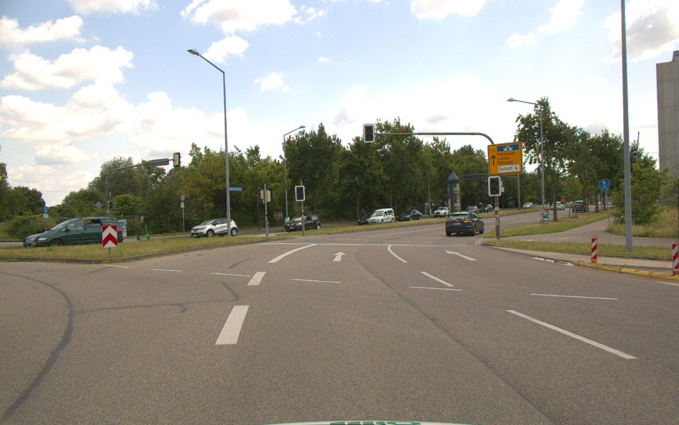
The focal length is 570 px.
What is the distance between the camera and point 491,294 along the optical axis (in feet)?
33.4

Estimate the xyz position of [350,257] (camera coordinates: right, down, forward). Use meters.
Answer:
(0.18, 1.59, 19.86)

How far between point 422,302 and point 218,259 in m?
12.1

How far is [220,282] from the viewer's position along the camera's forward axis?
1320 centimetres

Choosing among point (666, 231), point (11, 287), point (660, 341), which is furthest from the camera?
point (666, 231)

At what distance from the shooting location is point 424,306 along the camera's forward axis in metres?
9.07

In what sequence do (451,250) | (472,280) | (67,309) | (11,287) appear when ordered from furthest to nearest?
(451,250)
(11,287)
(472,280)
(67,309)

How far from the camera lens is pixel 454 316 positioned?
8206 millimetres

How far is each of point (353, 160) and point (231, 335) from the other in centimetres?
6465

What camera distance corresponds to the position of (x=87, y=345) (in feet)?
22.6

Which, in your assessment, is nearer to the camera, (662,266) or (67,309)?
(67,309)

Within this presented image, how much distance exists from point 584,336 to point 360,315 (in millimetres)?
3089

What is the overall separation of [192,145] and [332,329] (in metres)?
50.7

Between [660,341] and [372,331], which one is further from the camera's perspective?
[372,331]

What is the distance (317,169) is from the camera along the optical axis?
208 feet

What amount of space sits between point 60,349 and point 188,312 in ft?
8.07

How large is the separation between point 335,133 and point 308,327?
56997mm

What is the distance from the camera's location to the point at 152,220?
53.9m

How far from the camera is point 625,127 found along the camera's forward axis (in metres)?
17.9

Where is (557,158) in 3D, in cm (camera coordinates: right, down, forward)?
(1845, -422, 4961)

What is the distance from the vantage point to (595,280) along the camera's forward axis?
39.2 ft

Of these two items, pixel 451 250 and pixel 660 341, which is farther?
pixel 451 250

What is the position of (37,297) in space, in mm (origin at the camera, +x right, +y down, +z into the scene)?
(-6128, 1672, 11386)
